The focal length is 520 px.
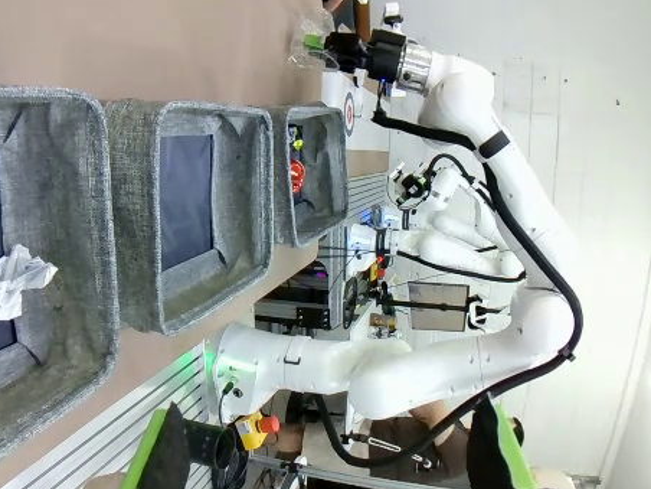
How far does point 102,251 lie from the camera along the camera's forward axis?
37.1 centimetres

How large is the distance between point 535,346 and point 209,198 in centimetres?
58.5

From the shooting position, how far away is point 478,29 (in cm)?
326.9

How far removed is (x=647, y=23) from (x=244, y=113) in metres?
3.48

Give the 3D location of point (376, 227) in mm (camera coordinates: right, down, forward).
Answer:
(224, -77, 2279)

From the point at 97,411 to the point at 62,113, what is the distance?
12.04 inches

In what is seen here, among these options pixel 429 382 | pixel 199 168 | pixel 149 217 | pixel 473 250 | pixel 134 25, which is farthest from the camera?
pixel 473 250

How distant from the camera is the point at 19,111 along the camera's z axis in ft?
1.12

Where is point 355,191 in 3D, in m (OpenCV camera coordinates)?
(0.120, -0.216, 2.106)

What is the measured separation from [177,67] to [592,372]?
3686 millimetres

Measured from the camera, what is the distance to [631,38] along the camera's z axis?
2918mm

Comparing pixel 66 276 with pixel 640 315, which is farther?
pixel 640 315

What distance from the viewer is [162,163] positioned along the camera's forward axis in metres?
0.57

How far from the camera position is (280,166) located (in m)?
0.77

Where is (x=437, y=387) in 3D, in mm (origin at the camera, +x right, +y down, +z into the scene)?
(207, 258, 920)

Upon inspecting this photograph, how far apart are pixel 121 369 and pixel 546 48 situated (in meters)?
3.45

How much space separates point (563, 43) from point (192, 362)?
127.73 inches

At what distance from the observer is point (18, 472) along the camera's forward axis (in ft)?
1.21

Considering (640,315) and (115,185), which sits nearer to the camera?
(115,185)

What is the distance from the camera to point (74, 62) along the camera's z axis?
0.42 m

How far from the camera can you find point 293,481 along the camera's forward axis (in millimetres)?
1265

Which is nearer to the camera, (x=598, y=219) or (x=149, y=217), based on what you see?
(x=149, y=217)

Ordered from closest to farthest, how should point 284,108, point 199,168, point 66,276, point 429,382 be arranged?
point 66,276 < point 199,168 < point 284,108 < point 429,382
